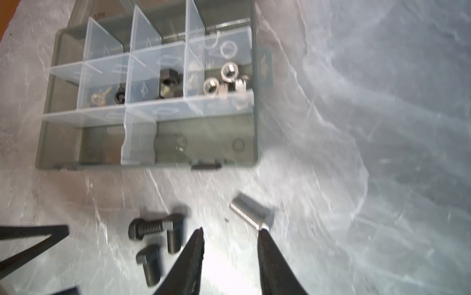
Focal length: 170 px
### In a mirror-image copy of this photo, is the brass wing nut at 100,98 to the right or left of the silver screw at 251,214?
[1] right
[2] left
1

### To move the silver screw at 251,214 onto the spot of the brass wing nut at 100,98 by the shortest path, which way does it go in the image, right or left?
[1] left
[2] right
1

